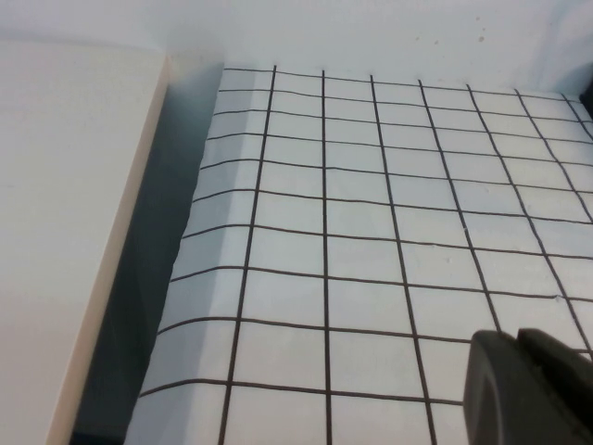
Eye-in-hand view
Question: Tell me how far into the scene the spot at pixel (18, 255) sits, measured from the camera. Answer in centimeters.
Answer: 35.9 centimeters

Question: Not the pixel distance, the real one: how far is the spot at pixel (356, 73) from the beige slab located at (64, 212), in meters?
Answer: 0.352 meters

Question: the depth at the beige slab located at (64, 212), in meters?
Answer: 0.392 meters

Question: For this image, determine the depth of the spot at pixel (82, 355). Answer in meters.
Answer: 0.325 meters

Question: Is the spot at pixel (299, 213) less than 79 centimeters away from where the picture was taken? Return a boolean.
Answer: True

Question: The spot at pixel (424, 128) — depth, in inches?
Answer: 22.1 inches

